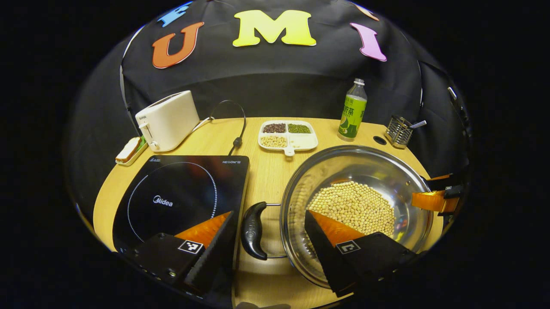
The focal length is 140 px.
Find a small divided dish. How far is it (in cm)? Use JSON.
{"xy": [302, 142], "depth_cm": 33.3}
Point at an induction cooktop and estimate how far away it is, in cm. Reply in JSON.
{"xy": [186, 188], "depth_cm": 17.9}
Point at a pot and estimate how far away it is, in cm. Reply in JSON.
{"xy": [358, 163], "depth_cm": 21.6}
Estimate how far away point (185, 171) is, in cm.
20.8
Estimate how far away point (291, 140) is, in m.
0.342
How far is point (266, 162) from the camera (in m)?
0.294
